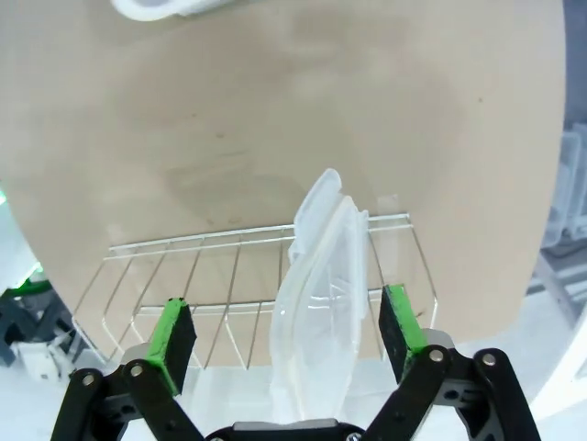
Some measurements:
camera to the spot at pixel (316, 168) distance pls
Measure in cm.

26.4

Which is closer to the camera if you compare the spot at pixel (68, 364) and the spot at pixel (105, 12)?

spot at pixel (105, 12)

Tell me which of the spot at pixel (274, 153) and the spot at pixel (357, 50) is more distant from the lens.

spot at pixel (274, 153)

What's the camera's distance to the spot at pixel (417, 316)? Measure in cm.

33.7

Given 18 cm, is the spot at pixel (470, 220) nearer the camera than that?

no

